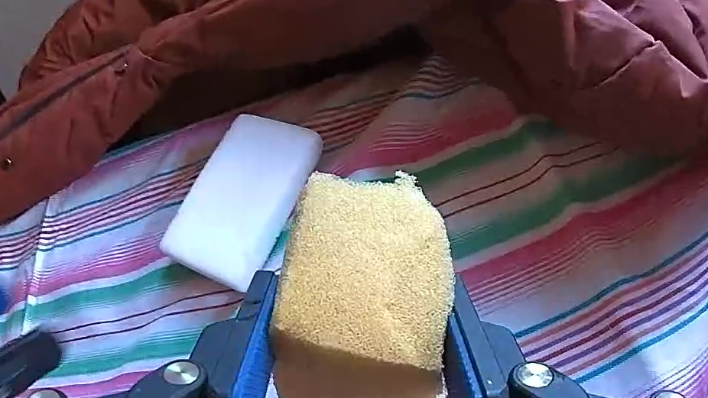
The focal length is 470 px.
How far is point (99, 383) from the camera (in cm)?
21.2
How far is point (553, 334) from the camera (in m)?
0.178
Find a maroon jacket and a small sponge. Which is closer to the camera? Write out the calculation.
Maroon jacket: at (626, 33), depth ≈ 16.4 cm
Small sponge: at (367, 275), depth ≈ 10.3 cm
Comparison: 10.3 < 16.4
Answer: small sponge
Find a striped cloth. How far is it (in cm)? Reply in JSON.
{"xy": [622, 272], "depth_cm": 18.2}
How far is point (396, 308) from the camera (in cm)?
9.8
